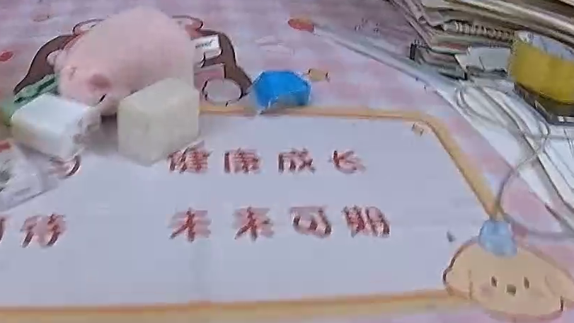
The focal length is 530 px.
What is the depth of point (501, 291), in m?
0.298
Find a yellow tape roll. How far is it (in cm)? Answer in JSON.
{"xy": [546, 66], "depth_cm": 46.0}
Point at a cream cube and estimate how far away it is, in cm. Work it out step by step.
Position in the image: (158, 120)
Endpoints: (117, 141), (199, 103)
Size in the image = √((199 − 117)² + (141 − 103)²) = 90 px
Actual size ≈ 6.4 cm
Depth = focal length × actual size / size in the image = 530 × 6.4 / 90 = 37.7 cm
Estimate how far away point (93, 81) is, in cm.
36.8
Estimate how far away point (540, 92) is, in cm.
47.6
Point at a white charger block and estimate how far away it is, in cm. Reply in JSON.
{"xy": [51, 126], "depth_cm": 35.2}
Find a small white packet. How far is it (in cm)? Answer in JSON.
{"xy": [8, 176], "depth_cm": 32.6}
